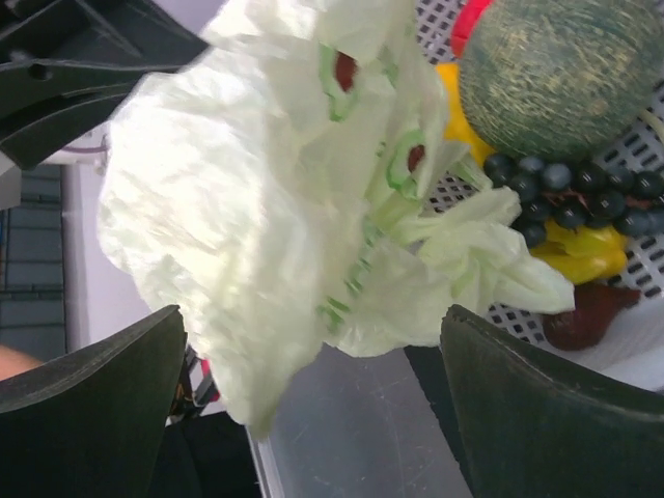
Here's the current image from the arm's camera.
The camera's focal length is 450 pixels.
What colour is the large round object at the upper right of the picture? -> The large round object is green.
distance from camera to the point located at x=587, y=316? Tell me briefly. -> Roughly 31 cm from the viewpoint.
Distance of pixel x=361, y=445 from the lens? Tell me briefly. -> 56 cm, roughly.
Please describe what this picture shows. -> A crumpled, pale translucent bag is seen between dark gripper parts, with a perforated white surface behind it holding a large round green object, a cluster of dark round grapes and several yellow and red items.
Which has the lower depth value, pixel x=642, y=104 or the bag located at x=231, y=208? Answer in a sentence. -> It looks like the bag located at x=231, y=208 is nearer.
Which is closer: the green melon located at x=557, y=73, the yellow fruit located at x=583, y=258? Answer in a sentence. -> The green melon is in front.
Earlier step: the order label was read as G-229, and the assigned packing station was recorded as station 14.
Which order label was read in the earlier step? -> The order label was read as G-229.
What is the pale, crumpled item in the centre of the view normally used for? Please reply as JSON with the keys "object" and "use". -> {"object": "plastic bag", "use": "carrying or holding goods such as groceries"}
